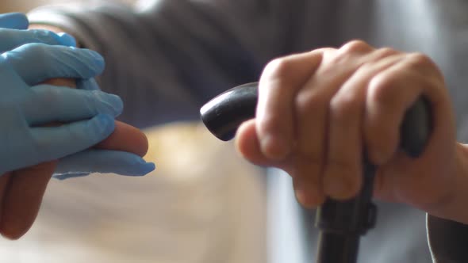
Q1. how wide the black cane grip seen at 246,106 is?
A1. 32 mm

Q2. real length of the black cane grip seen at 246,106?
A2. 120 mm

